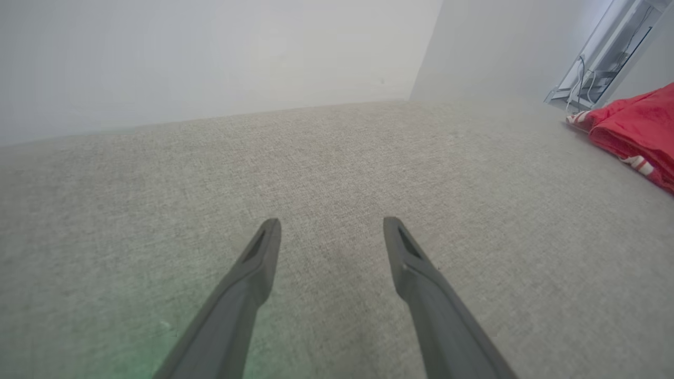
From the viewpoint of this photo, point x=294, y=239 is 4.9 in away.
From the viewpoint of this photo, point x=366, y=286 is 4.5 in away.
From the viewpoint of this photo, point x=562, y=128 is 13.1 in away.
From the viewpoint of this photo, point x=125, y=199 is 5.1 in away.
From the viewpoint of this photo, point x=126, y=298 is 3.7 in away.
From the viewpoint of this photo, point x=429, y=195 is 6.5 in away.
